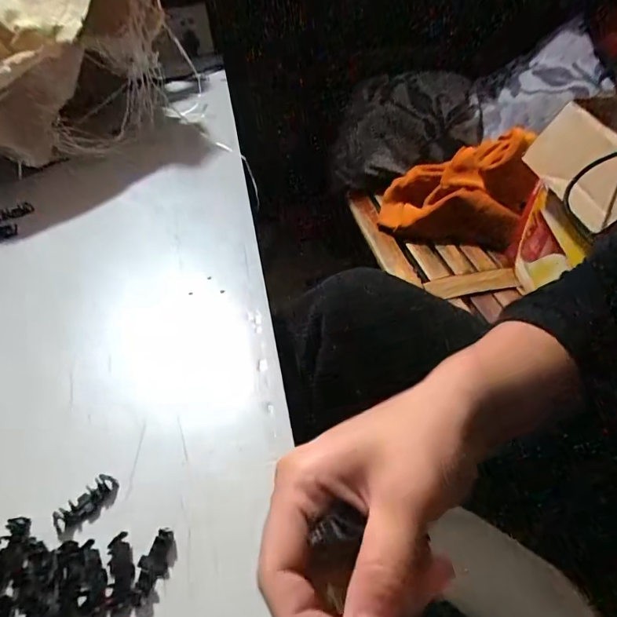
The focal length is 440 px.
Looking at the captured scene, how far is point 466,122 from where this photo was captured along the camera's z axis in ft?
3.124

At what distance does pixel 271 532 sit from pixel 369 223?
2.465ft

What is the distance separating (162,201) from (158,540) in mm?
379

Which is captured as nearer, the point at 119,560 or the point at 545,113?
the point at 119,560

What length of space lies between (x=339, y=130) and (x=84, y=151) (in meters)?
0.453

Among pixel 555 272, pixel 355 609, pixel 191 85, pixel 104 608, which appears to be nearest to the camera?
pixel 355 609

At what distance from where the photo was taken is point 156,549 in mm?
228

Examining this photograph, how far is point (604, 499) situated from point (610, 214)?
1.031 ft

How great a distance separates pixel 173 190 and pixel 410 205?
538 millimetres

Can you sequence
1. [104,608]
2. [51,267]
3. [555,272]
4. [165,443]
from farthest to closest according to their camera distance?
[555,272], [51,267], [165,443], [104,608]

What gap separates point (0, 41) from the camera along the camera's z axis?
500 millimetres

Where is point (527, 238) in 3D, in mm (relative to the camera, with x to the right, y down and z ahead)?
(352, -113, 709)

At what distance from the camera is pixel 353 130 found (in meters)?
0.846

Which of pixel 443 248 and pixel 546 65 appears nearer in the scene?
pixel 443 248

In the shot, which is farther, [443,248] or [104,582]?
[443,248]

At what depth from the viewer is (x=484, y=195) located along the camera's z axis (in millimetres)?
816

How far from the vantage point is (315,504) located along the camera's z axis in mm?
169

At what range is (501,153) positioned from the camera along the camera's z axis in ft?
2.511

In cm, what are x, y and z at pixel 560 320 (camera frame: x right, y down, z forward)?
(25.3, 1.2, 44.2)

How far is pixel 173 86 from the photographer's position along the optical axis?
2.563 ft

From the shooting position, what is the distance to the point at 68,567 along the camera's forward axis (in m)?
0.222

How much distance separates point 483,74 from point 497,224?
34.6 cm

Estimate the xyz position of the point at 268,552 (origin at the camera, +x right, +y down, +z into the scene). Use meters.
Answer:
(-0.015, 0.090, 0.162)
